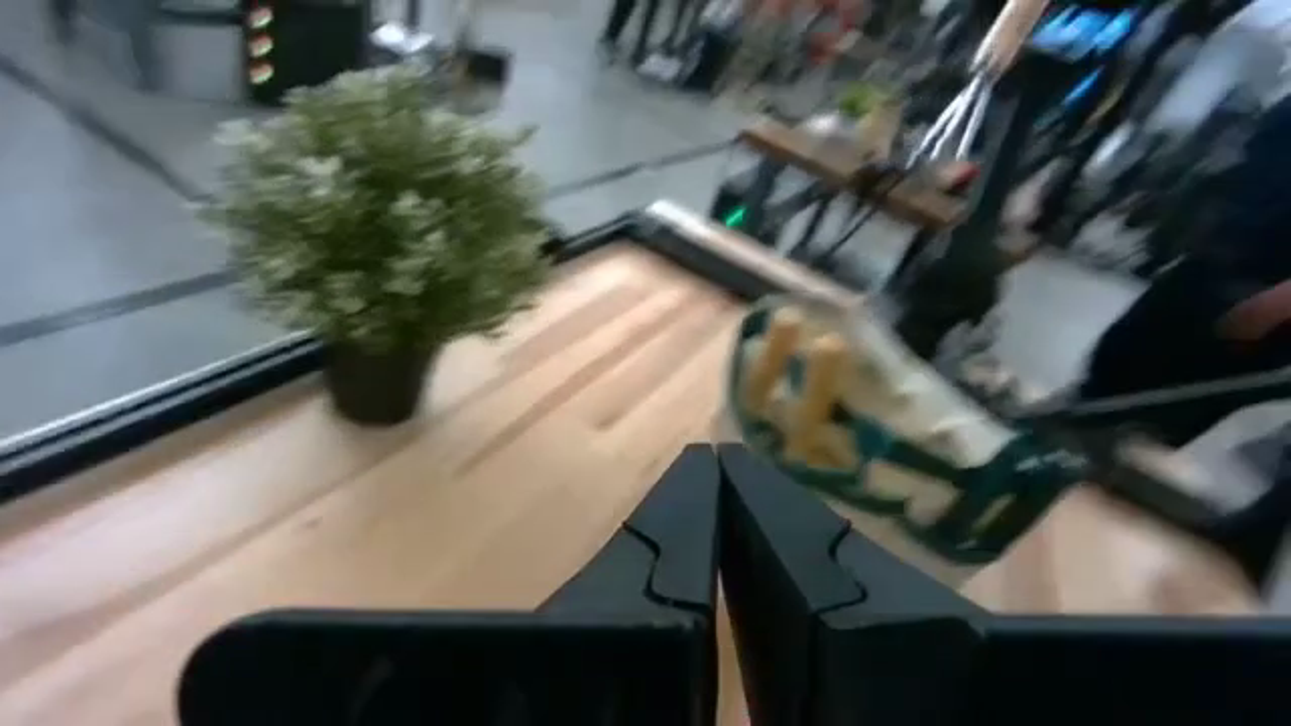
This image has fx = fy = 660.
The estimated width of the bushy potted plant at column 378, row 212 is 156 millimeters.
